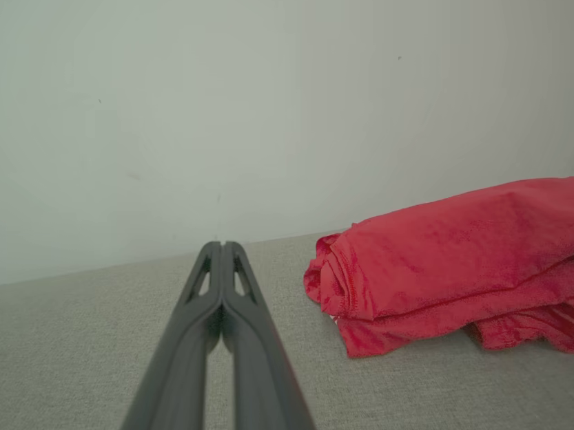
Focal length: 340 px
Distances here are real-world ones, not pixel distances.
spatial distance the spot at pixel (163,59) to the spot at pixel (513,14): 61 cm
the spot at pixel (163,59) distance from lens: 61 cm
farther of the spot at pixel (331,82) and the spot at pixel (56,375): The spot at pixel (331,82)
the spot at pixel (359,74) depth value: 65 cm
